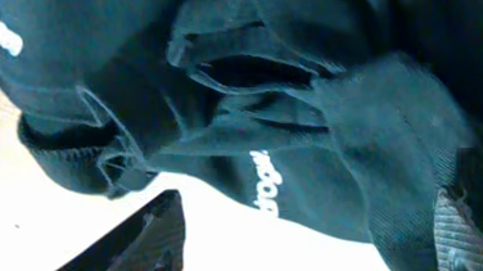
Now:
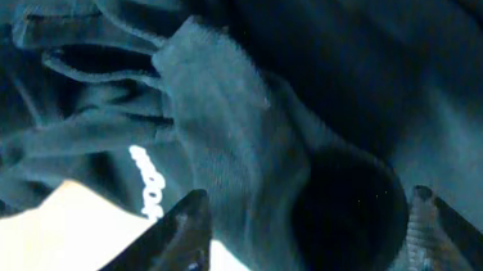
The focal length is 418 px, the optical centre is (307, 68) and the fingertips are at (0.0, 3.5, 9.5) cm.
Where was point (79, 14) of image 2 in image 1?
[231, 29]
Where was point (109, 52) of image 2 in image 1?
[252, 61]
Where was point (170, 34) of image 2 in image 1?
[350, 61]
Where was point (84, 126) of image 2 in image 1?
[214, 131]
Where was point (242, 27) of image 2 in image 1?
[414, 45]
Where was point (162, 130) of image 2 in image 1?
[298, 138]
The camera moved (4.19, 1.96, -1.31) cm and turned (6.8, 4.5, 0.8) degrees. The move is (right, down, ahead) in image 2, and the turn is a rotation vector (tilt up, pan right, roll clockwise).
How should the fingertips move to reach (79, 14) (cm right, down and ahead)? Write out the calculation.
Match in image 1: (231, 29)
Lens distortion: small
With the camera's turn undone = (231, 29) rotated by (-6.8, -4.5, -0.8) degrees = (197, 80)
Parallax in x = 197 − 79 = 118 px
Pixels from centre = 197 − 307 = -110 px
Depth = (focal length × move right − pixels from centre × move ahead) / parallax = (418 × 4.19 − (-110) × (-1.31)) / 118 = (1751.42 − 144.1) / 118 = 1607.32 / 118 = 13.6 cm
Right of the camera = (x − centre x) × depth / focal length = (79 − 307) × 13.6 / 418 = -7.4 cm
Down from the camera = (y − centre y) × depth / focal length = (14 − 68) × 13.6 / 418 = -1.8 cm
From the fingertips = (right, down, depth) − fingertips = (-7.4, -1.8, 13.6) − (0.0, 3.5, 9.5) = (-7.4, -5.3, 4.1) cm
Between the fingers? no
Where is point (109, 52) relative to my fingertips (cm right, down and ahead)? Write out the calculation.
Match in image 1: (252, 61)
Lens distortion: small
With the camera's turn undone = (252, 61) rotated by (-6.8, -4.5, -0.8) degrees = (218, 112)
Parallax in x = 218 − 109 = 109 px
Pixels from centre = 218 − 307 = -89 px
Depth = (focal length × move right − pixels from centre × move ahead) / parallax = (418 × 4.19 − (-89) × (-1.31)) / 109 = (1751.42 − 116.59) / 109 = 1634.83 / 109 = 15.0 cm
Right of the camera = (x − centre x) × depth / focal length = (109 − 307) × 15.0 / 418 = -7.1 cm
Down from the camera = (y − centre y) × depth / focal length = (52 − 68) × 15.0 / 418 = -0.6 cm
From the fingertips = (right, down, depth) − fingertips = (-7.1, -0.6, 15.0) − (0.0, 3.5, 9.5) = (-7.1, -4.1, 5.5) cm
Between the fingers? no
